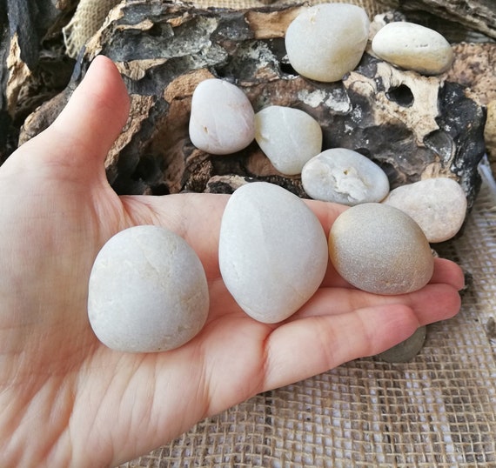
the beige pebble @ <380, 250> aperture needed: 3.1 cm
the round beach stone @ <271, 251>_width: 3.7 cm
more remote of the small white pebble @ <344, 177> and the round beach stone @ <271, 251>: the small white pebble
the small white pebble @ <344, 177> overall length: 3.6 cm
